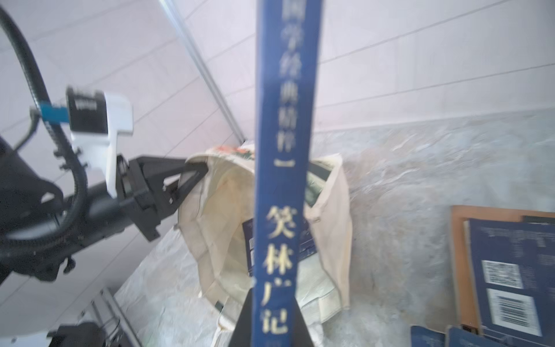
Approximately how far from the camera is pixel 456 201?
33.5 cm

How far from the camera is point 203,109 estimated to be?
817mm

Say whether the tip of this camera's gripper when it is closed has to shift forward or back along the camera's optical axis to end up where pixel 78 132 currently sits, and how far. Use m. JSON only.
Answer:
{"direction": "forward", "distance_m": 0.084}

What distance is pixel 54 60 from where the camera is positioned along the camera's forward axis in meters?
0.49

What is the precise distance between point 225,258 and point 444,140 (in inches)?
20.61

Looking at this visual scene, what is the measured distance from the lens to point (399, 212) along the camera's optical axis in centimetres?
36.4

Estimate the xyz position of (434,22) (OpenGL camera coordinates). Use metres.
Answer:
(0.334, 0.299, -0.396)

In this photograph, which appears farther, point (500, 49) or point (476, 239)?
point (500, 49)

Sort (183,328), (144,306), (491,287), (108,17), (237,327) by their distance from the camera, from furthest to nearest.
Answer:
(108,17)
(144,306)
(183,328)
(491,287)
(237,327)

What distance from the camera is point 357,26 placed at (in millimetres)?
457

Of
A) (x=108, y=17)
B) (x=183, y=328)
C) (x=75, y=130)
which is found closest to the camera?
(x=75, y=130)

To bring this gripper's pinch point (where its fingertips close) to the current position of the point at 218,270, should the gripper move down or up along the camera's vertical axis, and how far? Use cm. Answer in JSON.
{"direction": "down", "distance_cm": 9.2}

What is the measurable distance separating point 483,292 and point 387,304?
0.11 metres

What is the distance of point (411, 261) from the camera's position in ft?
1.00

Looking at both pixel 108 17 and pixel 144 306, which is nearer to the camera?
pixel 144 306

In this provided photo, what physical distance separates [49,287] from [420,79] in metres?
1.08

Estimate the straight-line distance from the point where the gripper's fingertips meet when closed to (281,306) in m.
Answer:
0.05

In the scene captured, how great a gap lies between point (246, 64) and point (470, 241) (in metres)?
0.69

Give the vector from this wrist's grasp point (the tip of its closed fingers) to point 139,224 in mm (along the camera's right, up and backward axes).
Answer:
(-148, 4, -123)

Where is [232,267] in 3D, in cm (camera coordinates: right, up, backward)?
(-7.2, -15.3, -36.9)

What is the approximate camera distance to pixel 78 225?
212 millimetres

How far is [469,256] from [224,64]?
791 mm

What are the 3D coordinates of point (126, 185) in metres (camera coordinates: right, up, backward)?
(-0.155, -0.005, -0.210)

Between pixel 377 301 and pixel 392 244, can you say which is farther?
pixel 392 244

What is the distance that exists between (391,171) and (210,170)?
390 mm

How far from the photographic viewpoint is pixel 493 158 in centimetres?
35.8

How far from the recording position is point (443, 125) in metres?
0.46
